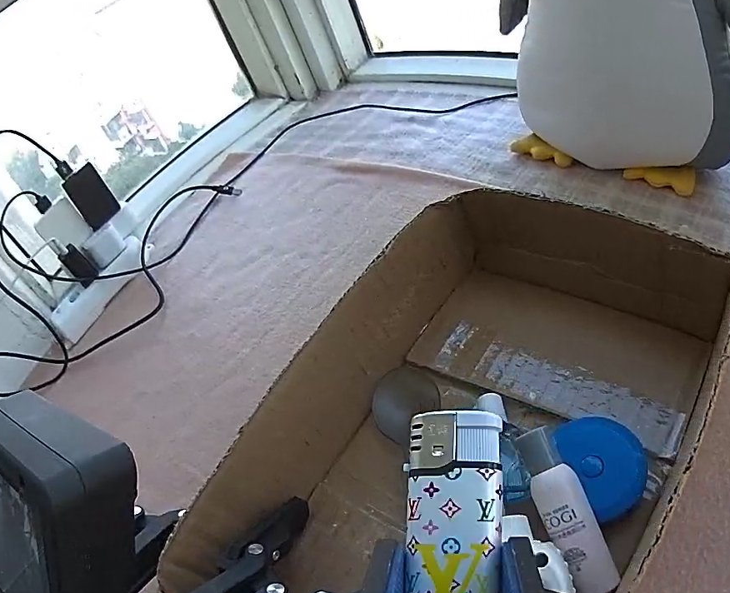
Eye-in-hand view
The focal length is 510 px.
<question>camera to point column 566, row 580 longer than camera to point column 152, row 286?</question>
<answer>no</answer>
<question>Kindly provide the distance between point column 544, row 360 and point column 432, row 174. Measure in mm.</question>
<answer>216 millimeters</answer>
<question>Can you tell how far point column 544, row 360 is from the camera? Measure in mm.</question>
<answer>255 millimeters</answer>
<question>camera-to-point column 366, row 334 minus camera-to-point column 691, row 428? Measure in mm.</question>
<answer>92 millimeters</answer>
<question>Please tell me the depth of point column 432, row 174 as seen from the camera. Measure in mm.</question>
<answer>420 millimeters</answer>
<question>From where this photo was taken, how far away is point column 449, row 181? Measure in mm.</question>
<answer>407 millimeters</answer>
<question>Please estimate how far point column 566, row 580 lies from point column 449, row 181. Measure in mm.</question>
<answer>328 millimeters</answer>
